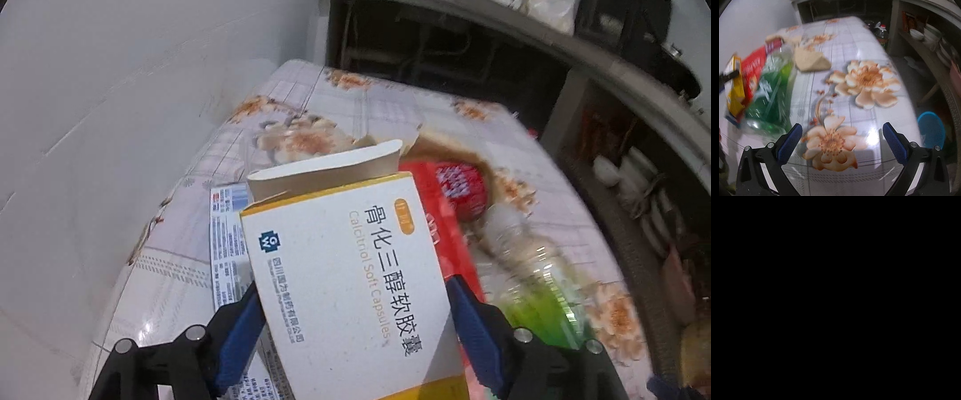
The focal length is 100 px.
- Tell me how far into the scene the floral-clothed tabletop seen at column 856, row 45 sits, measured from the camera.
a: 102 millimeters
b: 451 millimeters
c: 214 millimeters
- c
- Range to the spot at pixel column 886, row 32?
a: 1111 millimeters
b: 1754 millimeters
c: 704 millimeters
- c
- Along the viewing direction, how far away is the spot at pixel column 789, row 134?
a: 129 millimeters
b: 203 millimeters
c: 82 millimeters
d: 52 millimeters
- c
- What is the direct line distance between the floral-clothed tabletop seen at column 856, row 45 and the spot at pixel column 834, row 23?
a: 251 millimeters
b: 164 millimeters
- a
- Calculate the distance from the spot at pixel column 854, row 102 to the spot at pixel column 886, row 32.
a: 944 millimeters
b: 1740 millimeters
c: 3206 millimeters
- a
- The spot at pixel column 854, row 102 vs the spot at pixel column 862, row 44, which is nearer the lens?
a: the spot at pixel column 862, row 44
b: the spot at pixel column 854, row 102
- b
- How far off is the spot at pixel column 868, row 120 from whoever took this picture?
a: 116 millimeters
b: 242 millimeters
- a
